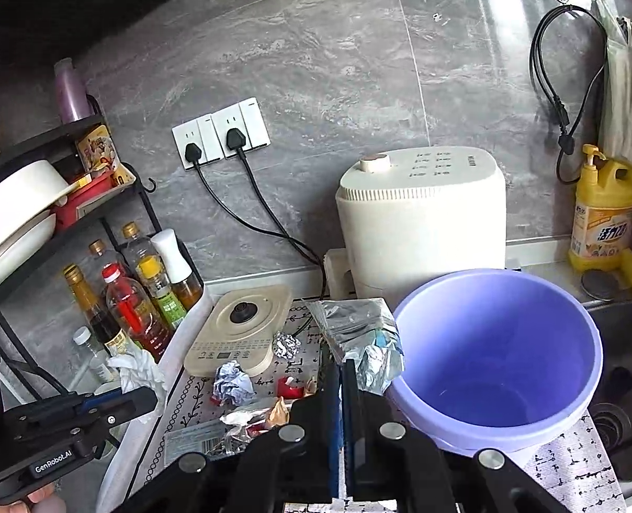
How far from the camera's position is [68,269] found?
1.565 ft

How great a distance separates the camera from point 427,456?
6.2 centimetres

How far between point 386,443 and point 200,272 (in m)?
0.682

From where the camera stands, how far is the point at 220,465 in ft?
0.220

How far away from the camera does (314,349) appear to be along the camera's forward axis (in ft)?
1.663

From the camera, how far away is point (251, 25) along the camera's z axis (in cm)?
42.3

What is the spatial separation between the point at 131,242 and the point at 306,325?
0.438 metres

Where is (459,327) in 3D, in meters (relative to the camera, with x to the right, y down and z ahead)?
(0.161, 0.078, 0.330)

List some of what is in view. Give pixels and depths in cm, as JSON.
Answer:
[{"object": "bucket", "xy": [493, 331], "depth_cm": 32.2}, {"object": "silver foil snack packet", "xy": [362, 336], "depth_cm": 14.8}, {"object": "white bag", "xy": [137, 370], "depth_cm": 18.6}, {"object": "yellow soap bottle", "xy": [602, 221], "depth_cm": 39.3}]

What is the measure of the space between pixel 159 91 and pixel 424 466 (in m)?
0.651

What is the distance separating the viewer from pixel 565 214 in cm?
48.3

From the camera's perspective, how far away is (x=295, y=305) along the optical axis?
0.627m

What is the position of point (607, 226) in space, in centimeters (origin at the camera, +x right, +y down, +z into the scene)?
(51.1, -7.0, 39.3)

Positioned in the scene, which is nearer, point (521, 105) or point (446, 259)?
point (446, 259)

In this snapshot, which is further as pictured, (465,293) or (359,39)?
(359,39)

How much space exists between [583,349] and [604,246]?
377 millimetres

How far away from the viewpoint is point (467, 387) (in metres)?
0.347

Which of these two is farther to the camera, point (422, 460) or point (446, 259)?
point (446, 259)
